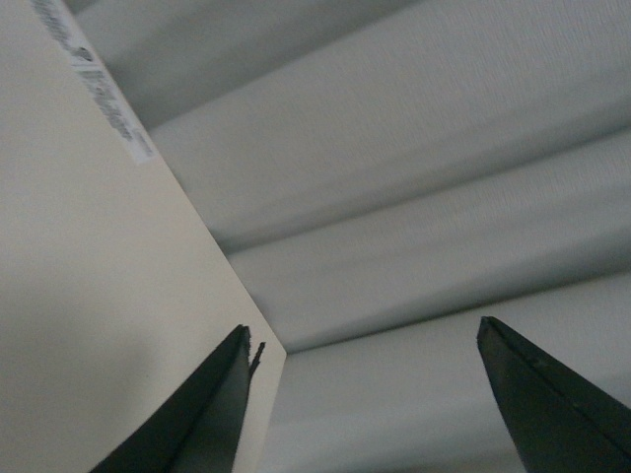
Estimate how far from the lens point (480, 124) is. In centimetres, please. Roughly is fine.

22 cm.

Estimate how far from the lens point (315, 217) is. In centimetres, please. Roughly is fine.

27 cm.

Estimate how far from the lens point (53, 228) is. In centimetres, please. Roughly is fine.

17 cm.

Estimate how far from the lens point (246, 376) is. In centimetres, please. Roughly is fine.

10 cm.

Estimate how far from the lens point (612, 423) is. In centimetres, please. Roughly is fine.

7 cm.

Estimate how far from the lens point (222, 109) is. In centimetres, please. Roughly is fine.

24 cm.

Between point (53, 228) and point (315, 217), how far is it? In centimetres, please. Roughly is fine.

15 cm.

